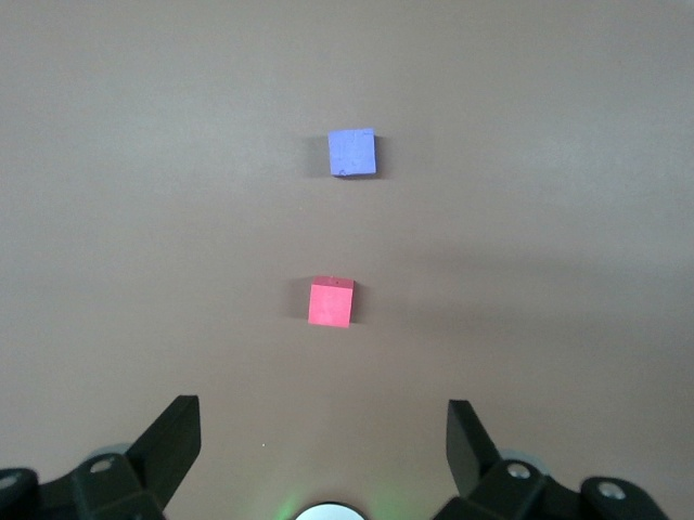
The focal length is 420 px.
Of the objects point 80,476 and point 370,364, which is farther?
point 370,364

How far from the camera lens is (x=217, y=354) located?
27.03 inches

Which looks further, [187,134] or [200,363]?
[200,363]

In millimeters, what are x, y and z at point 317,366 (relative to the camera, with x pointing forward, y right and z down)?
(686, -54, 167)

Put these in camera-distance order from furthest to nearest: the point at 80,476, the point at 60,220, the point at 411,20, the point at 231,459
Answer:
1. the point at 231,459
2. the point at 60,220
3. the point at 411,20
4. the point at 80,476

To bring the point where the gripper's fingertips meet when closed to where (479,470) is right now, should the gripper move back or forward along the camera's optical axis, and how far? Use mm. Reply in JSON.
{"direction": "back", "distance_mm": 49}

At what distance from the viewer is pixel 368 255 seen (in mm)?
653

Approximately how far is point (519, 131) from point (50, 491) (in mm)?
658

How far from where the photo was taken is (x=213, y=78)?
0.614 metres

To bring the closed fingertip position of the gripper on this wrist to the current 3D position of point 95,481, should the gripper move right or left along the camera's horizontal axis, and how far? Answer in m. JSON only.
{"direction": "left", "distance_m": 0.050}

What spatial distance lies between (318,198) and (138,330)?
14.41 inches

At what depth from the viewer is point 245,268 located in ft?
2.168

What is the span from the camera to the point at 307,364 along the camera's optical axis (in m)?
0.686

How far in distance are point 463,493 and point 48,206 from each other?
749 millimetres

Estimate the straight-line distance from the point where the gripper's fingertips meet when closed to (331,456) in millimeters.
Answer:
610

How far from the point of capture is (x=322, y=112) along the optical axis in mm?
618

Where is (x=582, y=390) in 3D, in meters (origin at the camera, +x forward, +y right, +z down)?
(0.682, 0.380, 0.206)

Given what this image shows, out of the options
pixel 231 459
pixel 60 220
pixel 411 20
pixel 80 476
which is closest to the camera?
pixel 80 476

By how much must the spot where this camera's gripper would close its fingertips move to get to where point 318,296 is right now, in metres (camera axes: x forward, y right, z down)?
(0.443, -0.036, -0.017)

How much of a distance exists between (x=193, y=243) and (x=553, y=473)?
70.9cm

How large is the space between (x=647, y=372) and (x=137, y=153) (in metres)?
0.877

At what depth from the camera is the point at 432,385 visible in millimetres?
686

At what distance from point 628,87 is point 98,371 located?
3.072 ft

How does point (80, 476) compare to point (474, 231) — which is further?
point (474, 231)

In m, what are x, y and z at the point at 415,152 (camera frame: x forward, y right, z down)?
(0.625, 0.097, -0.167)

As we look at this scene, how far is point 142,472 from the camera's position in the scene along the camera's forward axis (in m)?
0.113

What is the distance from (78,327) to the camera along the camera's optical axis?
0.684m
